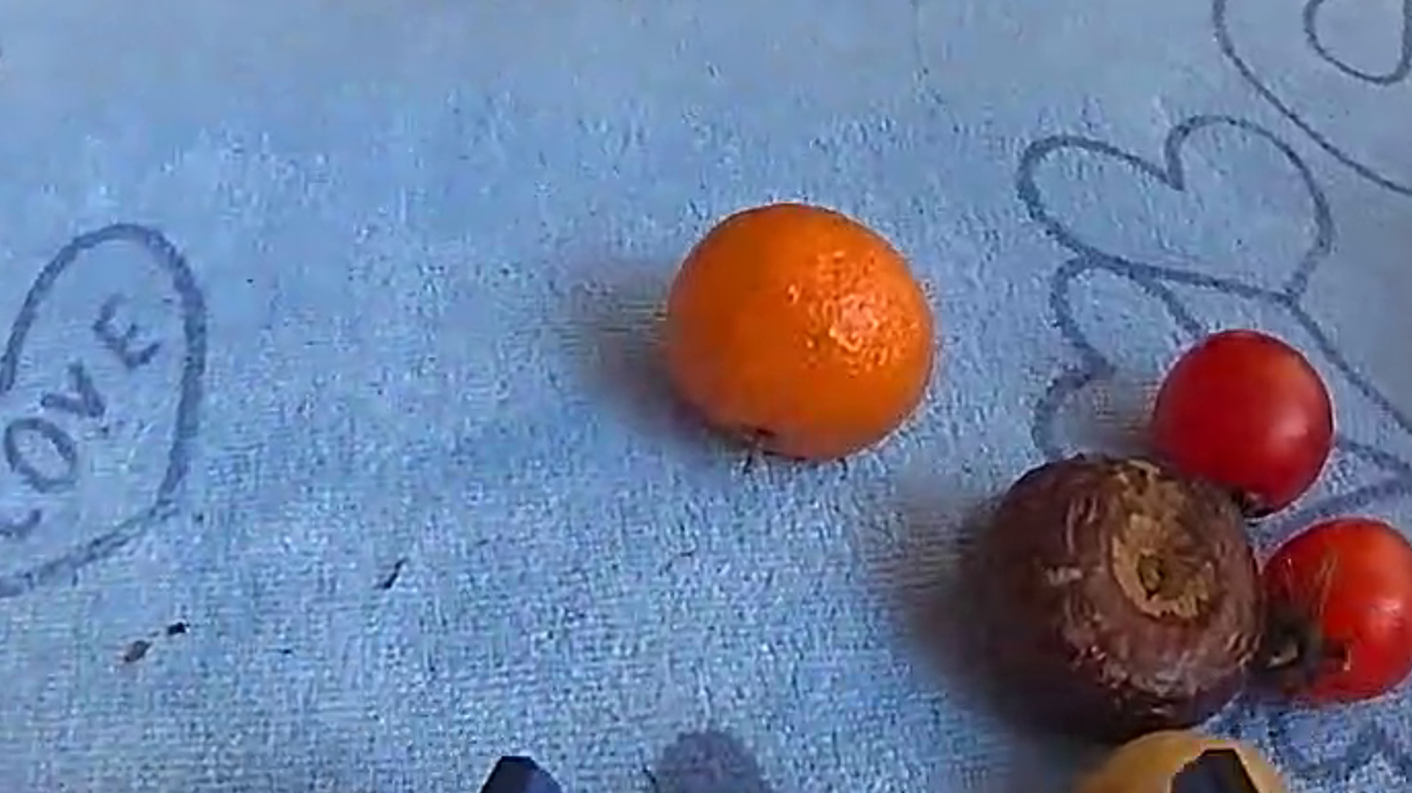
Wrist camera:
<question>In a NumPy image array indexed as img[row, col] with row 0 at the top, is the row index of the orange at pixel (802, 327) smaller than that of the dark brown fruit at pixel (1125, 590)?</question>
<answer>yes</answer>
<question>Of the orange at pixel (802, 327) or the dark brown fruit at pixel (1125, 590), which one would someone be wrong to call the one on the left in this photo?</question>
<answer>the dark brown fruit</answer>
<question>Cropping slivers off the image's upper edge, which object is lost sooner, the orange at pixel (802, 327) or the dark brown fruit at pixel (1125, 590)?</question>
<answer>the orange</answer>
<question>From the viewpoint of someone looking back toward the camera, is the dark brown fruit at pixel (1125, 590) on their left or right?</question>
<answer>left</answer>
